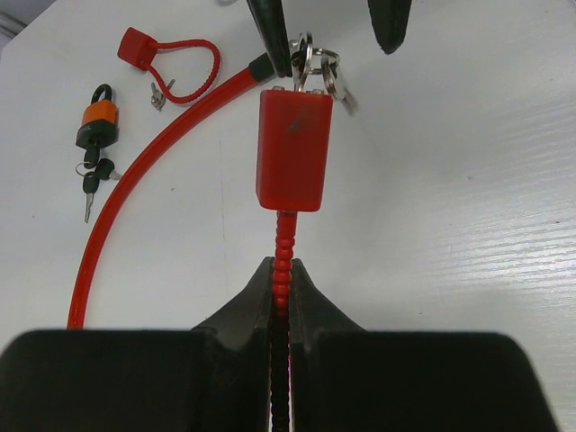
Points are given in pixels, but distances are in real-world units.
### Estimate the distance that separates the spot at (187,402) and the spot at (489,202). Round it.
Roughly 19 centimetres

### Work out how far the key at pixel (303,56) is from the camera's viewpoint. Round it.
Roughly 10 centimetres

### What's the depth to the spot at (187,402)? Round it.
Roughly 3 centimetres

### In three-dimensional space, how far apart are the spot at (463,114) and the key at pixel (303,56)? Round it.
Roughly 14 centimetres

### camera to the spot at (463,114) distance pls
Round it.
Roughly 20 centimetres

